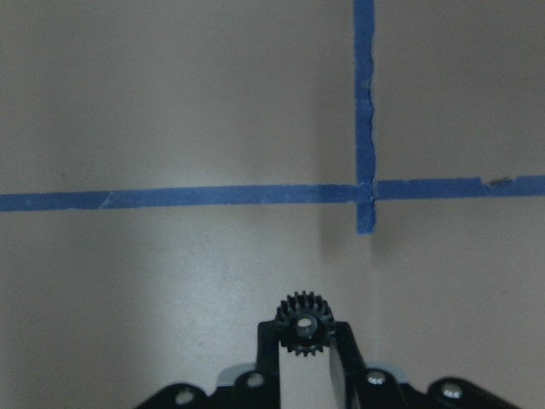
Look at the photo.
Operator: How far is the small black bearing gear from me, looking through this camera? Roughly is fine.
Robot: 0.16 meters.
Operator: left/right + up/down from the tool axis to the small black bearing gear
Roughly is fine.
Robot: Right 0.00 meters, then up 0.01 meters.
